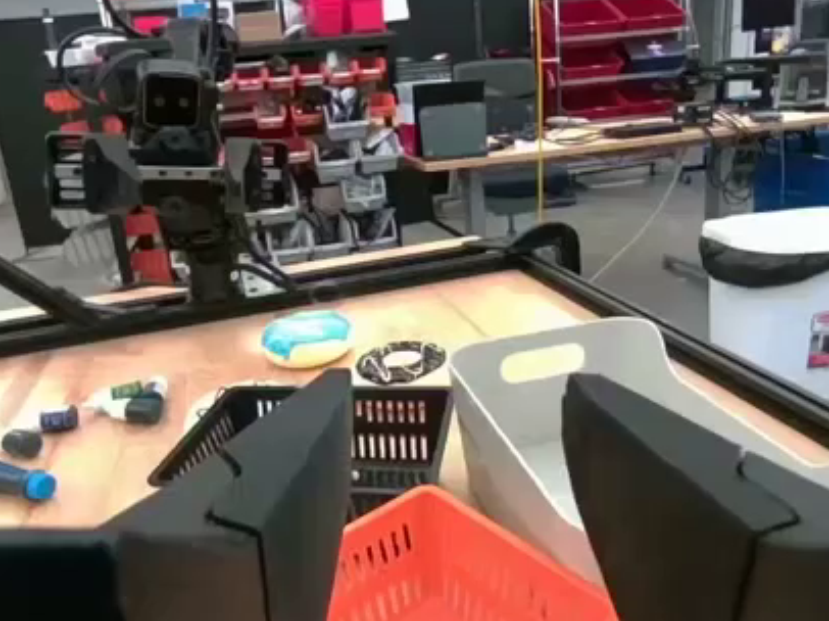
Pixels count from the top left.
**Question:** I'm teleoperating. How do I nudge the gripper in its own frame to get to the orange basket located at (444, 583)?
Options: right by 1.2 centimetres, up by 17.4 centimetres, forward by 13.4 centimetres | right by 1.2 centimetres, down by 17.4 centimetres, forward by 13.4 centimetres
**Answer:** right by 1.2 centimetres, down by 17.4 centimetres, forward by 13.4 centimetres

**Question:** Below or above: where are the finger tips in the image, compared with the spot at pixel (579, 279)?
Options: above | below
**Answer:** below

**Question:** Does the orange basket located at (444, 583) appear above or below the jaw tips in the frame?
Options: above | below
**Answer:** below

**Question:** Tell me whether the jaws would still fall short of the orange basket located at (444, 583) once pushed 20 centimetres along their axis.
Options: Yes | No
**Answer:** No

